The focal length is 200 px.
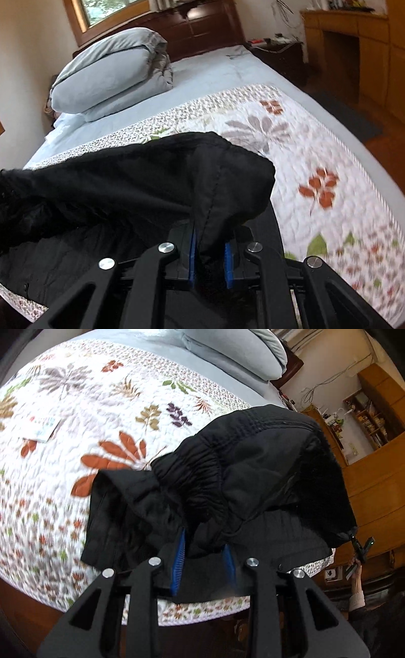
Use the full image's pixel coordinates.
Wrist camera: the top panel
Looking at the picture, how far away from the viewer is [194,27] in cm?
144.8

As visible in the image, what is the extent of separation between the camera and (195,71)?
1.092 metres

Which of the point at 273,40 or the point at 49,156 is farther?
the point at 273,40

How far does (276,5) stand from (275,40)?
1.380 ft

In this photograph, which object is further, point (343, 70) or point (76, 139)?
point (343, 70)

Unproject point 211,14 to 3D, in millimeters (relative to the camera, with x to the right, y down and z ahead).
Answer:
(59, -1332, 1373)

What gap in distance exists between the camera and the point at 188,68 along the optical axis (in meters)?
1.207

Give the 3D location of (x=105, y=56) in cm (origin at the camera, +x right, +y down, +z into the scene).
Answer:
(-54.7, -59.4, 88.1)

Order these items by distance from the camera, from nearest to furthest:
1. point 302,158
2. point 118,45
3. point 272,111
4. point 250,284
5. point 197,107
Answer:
point 250,284 < point 302,158 < point 272,111 < point 197,107 < point 118,45

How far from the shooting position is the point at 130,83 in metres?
0.913

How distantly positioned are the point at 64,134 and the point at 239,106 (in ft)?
3.677

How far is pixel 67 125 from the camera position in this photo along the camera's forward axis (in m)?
1.074

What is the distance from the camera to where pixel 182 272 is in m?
0.071

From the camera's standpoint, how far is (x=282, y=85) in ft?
1.991

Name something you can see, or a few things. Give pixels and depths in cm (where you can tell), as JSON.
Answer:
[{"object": "pants", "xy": [134, 185]}, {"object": "dark headboard", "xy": [207, 23], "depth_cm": 142.0}, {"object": "folded grey duvet", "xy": [114, 70], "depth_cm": 86.4}]

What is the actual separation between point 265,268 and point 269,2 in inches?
82.45

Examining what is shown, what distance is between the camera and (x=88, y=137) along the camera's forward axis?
872 mm

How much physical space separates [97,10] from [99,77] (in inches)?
54.80
